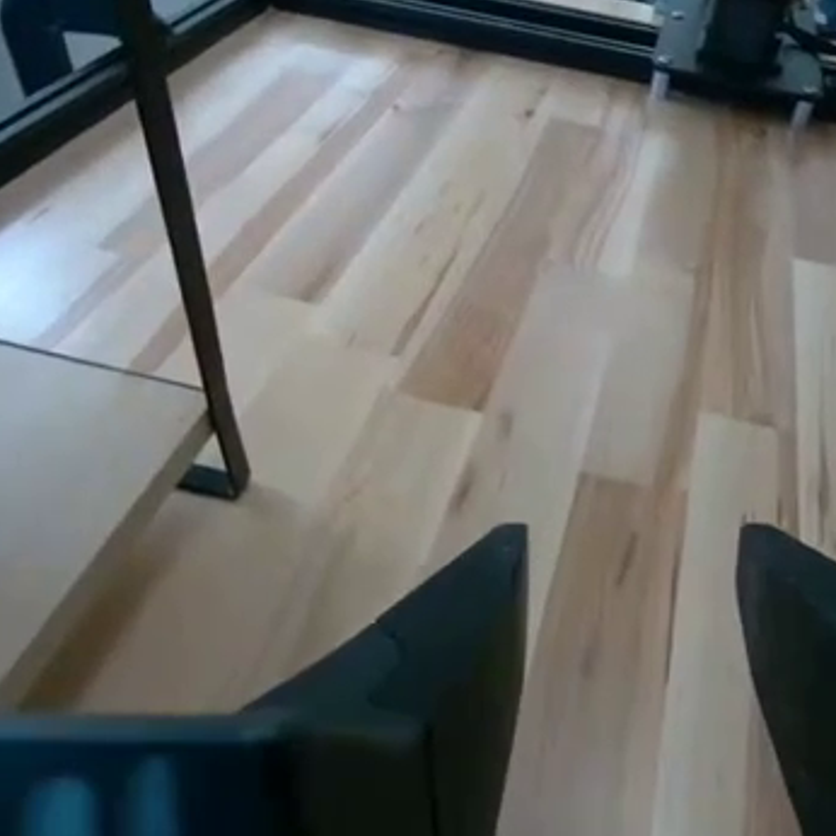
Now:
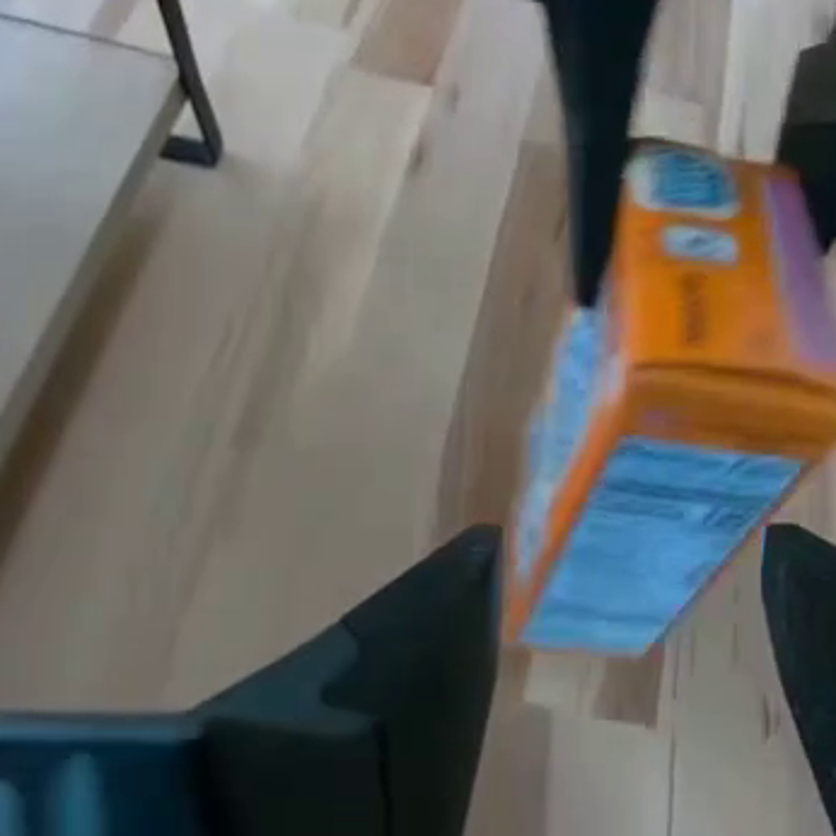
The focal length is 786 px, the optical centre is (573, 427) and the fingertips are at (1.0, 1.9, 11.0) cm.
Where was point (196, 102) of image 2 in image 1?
[223, 433]
